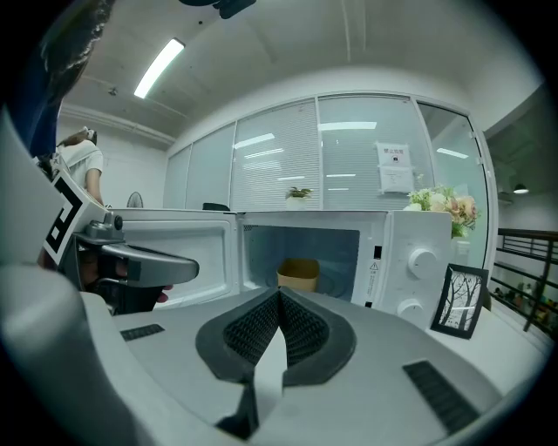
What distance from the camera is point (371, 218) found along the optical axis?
192 mm

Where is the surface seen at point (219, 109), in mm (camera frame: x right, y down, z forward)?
(-1027, -1906, 1692)

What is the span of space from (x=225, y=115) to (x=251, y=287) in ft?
7.822

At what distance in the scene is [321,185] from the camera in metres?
1.151

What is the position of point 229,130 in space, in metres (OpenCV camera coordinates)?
(-0.721, -1.315, 1.585)

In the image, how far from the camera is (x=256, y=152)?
1.412m

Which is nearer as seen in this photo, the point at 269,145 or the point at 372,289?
the point at 372,289

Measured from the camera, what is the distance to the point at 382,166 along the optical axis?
941mm

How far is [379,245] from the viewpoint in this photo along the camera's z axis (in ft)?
0.606

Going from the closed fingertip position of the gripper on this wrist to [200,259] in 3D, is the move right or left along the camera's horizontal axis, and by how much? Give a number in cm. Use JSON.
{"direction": "left", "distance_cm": 18.1}

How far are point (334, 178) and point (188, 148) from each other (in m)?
2.578

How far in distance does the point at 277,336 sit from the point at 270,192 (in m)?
1.251

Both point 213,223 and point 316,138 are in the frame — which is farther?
point 316,138

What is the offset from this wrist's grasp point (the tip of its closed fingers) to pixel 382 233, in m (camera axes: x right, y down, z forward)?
(0.173, -0.034, 0.076)

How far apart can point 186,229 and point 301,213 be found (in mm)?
247

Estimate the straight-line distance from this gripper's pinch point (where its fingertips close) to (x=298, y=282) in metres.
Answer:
0.219

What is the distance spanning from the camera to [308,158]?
119.3cm

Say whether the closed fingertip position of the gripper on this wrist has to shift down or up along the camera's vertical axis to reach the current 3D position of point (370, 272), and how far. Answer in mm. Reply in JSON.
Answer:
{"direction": "down", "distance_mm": 32}

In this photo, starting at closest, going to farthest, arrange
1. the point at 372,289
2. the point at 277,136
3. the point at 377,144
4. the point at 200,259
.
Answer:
the point at 372,289, the point at 200,259, the point at 377,144, the point at 277,136

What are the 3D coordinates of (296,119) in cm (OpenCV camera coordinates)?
(17.3, -113.6, 123.6)

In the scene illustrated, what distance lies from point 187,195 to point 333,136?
2.299 meters

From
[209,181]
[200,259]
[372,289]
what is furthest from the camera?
[209,181]

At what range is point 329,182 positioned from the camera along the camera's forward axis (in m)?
1.126

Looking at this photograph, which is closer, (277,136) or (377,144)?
(377,144)

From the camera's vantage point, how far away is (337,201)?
1.101m

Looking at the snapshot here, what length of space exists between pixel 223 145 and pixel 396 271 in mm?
2102

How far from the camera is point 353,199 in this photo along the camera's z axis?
3.446 feet
